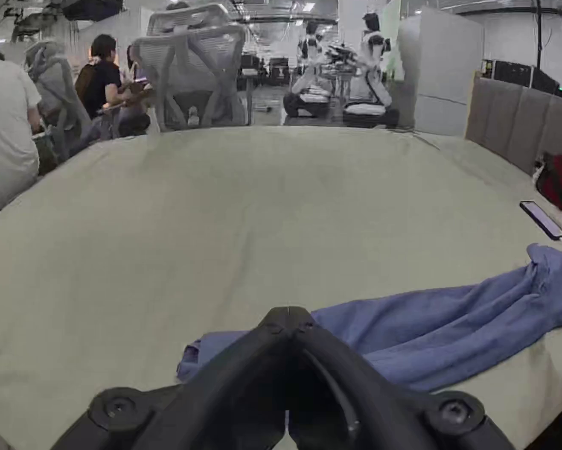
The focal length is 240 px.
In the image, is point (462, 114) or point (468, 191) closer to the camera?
point (468, 191)

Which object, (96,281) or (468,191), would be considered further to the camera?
(468,191)

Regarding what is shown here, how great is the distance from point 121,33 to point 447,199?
750.2cm

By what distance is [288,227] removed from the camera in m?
0.40

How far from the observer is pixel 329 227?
398 millimetres

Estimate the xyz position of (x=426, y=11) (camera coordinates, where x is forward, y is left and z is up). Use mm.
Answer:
(1765, -1730, 2504)

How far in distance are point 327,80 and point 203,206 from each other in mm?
3875

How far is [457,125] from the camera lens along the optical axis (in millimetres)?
2534

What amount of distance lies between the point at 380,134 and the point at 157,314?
3.266ft

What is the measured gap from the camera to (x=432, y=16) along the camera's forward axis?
5.847 ft

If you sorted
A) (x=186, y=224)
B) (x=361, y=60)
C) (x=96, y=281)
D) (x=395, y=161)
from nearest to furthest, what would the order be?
(x=96, y=281)
(x=186, y=224)
(x=395, y=161)
(x=361, y=60)

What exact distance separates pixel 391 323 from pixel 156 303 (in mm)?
270

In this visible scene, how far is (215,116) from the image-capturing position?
108.8 cm

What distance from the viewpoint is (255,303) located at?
27.7 centimetres

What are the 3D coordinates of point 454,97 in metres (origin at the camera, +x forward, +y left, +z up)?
(2.334, -2.258, 1.610)

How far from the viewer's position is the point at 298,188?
51.3 centimetres

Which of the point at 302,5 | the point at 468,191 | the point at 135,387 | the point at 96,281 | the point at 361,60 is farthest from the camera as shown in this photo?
the point at 302,5

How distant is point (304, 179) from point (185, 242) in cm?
30.1

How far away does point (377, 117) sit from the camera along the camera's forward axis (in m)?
2.52

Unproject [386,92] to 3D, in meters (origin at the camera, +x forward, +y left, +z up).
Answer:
(2.521, -1.312, 1.623)

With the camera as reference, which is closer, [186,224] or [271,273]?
[271,273]

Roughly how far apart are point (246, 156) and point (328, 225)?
38.5 centimetres

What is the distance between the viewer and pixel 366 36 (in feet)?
7.09
